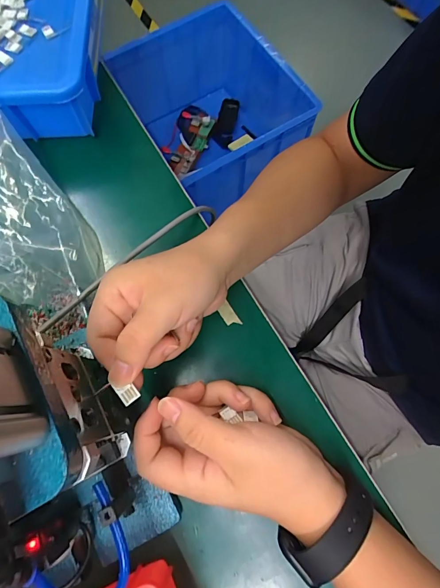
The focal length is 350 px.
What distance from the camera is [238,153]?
2.399ft

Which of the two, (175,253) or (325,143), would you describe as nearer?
(175,253)

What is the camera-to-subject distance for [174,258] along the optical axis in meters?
0.250

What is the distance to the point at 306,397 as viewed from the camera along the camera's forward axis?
304 mm

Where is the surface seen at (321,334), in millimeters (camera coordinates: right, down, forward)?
(154, 61, 530)

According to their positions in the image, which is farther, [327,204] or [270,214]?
[327,204]

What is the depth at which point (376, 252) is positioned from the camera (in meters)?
0.456

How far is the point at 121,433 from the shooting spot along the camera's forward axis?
0.254 meters

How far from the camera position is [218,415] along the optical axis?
0.893ft

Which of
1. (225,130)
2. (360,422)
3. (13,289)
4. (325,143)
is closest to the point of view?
(13,289)

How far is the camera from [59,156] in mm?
395

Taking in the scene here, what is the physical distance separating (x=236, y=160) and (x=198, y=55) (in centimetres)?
39.2

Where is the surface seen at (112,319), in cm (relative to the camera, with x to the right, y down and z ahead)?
(-7.5, 1.8, 24.4)

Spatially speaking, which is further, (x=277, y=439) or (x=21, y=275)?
(x=21, y=275)

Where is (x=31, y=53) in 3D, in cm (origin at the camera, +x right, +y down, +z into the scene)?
(-22.5, -28.6, 41.5)

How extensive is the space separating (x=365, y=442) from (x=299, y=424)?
9.51 inches

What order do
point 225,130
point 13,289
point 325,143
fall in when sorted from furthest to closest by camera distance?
point 225,130 > point 325,143 > point 13,289

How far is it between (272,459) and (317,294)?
349 millimetres

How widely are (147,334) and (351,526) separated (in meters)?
0.179

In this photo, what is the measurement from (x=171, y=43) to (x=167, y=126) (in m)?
0.241

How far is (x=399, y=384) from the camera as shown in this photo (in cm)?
44.7

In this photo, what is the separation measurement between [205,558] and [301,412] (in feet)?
0.444

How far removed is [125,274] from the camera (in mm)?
244
